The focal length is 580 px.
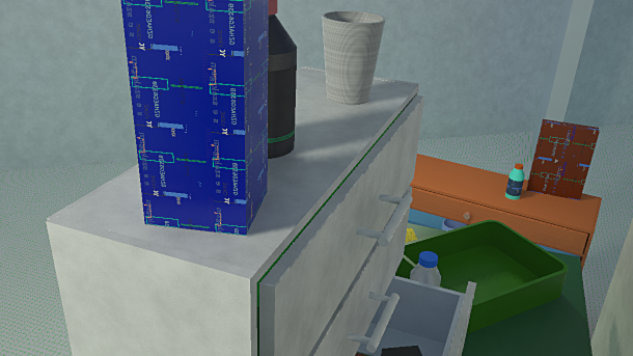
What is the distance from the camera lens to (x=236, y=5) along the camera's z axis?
362 millimetres

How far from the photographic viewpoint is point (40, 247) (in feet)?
8.637

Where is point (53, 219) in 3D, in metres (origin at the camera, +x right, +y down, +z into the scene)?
(-0.199, 0.032, 0.443)

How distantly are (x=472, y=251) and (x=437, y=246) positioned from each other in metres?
0.096

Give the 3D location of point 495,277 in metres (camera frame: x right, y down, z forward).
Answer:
(0.347, 0.193, 1.124)

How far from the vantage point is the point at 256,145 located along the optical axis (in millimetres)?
439

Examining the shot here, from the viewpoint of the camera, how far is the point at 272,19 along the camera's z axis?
526 millimetres

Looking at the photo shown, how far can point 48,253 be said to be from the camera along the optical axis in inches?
102.01

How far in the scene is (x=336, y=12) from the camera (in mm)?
720

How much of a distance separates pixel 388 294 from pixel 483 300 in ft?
0.537

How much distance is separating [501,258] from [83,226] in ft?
3.080

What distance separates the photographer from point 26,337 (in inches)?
82.99

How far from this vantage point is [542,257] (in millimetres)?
1117
